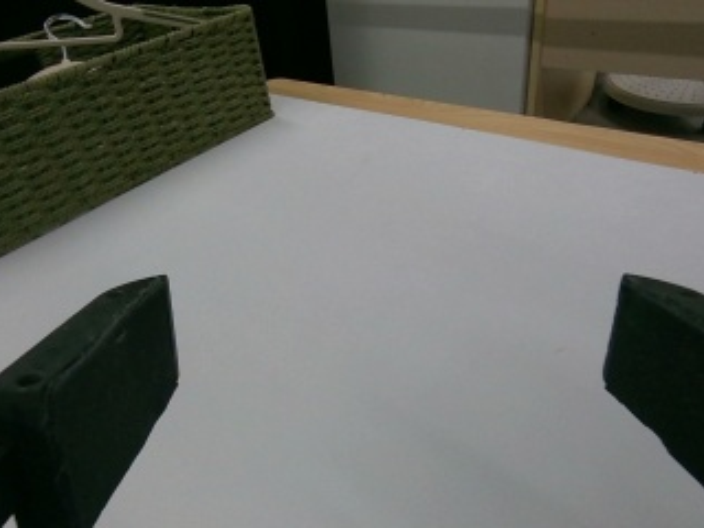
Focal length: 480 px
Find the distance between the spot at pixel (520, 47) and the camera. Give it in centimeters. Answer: approx. 137.7 cm
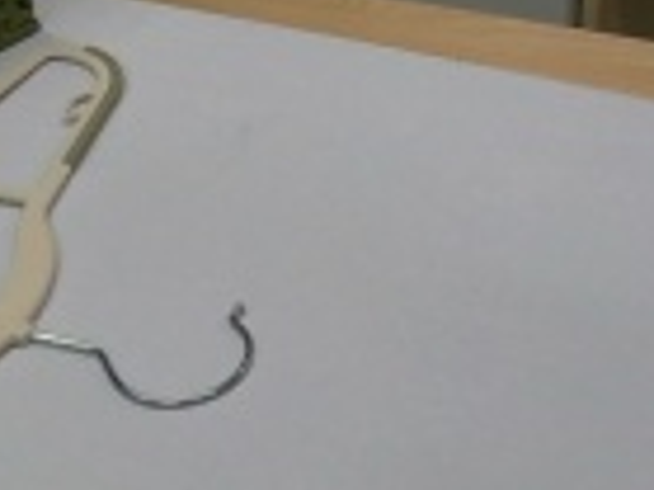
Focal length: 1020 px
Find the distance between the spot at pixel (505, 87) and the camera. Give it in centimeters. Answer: approx. 45.9 cm
